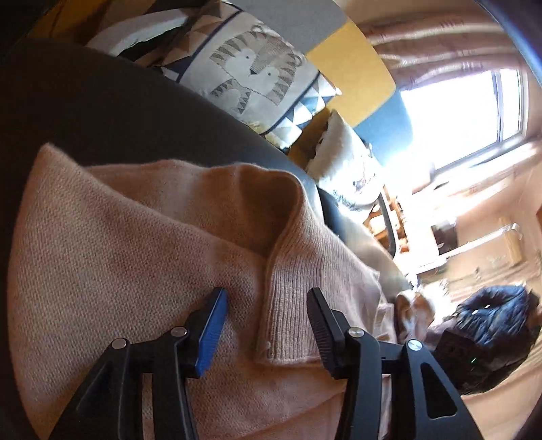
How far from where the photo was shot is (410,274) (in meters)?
1.624

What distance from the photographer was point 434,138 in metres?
1.079

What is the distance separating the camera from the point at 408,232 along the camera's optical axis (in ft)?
3.949

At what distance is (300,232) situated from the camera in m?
0.160

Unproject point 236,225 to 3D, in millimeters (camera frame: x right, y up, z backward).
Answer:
(-22, 9, -148)

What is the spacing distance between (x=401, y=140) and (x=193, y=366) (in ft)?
3.884

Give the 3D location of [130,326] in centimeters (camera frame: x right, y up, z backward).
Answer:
(-6.6, -4.3, -7.9)

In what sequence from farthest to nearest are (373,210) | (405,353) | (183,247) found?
(373,210) → (183,247) → (405,353)

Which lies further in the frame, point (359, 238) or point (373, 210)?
point (373, 210)

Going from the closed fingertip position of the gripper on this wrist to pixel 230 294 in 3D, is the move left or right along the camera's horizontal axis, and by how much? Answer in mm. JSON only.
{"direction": "left", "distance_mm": 22}

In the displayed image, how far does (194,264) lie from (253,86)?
0.565 m

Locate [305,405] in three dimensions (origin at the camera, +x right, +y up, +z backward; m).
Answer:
(0.031, -0.131, -0.124)

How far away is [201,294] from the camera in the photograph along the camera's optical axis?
4.37 inches

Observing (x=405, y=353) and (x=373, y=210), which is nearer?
(x=405, y=353)

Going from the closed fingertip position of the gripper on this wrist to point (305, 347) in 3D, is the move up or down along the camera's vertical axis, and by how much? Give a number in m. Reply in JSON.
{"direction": "down", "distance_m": 0.042}

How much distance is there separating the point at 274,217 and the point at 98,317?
0.140m

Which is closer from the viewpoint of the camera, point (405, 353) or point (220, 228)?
point (405, 353)

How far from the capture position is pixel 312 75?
0.491 m

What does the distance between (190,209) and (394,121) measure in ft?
3.380

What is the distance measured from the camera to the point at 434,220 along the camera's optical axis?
58.40 inches

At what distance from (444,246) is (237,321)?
3006 millimetres

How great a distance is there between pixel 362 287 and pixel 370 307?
34 mm

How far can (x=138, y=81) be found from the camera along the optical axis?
0.443ft

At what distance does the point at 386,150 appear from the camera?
87.3 cm

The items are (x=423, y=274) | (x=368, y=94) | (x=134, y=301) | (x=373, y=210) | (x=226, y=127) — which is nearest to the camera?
(x=134, y=301)

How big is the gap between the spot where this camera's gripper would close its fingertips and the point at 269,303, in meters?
0.008

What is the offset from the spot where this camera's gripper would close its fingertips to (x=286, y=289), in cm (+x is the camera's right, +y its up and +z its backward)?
(1.4, -0.1, -1.3)
